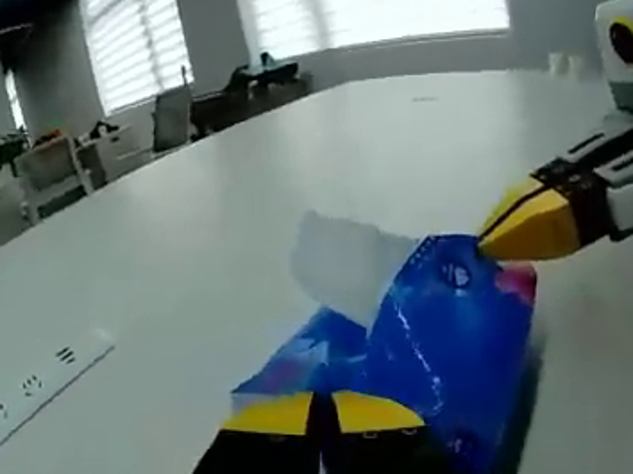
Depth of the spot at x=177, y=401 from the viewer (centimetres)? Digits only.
21.1
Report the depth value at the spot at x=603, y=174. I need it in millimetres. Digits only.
136
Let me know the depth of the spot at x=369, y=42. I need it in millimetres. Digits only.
2131
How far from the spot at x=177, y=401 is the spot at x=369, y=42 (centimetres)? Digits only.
236.4
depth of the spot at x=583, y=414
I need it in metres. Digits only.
0.138
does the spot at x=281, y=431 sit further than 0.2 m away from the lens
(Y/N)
N
